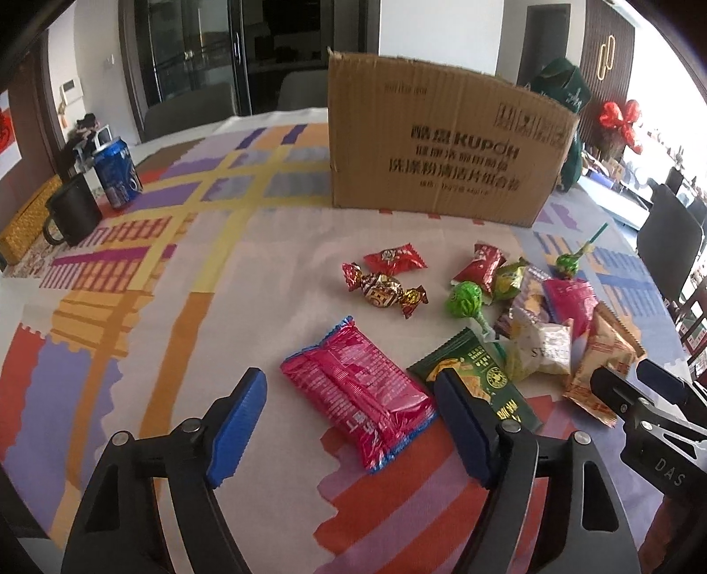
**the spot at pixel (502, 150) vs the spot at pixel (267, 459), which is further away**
spot at pixel (502, 150)

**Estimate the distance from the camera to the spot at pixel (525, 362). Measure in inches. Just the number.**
5.5

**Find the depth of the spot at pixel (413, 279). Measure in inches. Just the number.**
8.1

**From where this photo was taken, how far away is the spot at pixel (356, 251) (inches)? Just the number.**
8.8

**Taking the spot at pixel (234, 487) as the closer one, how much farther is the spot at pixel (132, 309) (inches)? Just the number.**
2.8

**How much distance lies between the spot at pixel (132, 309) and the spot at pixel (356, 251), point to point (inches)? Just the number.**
8.1

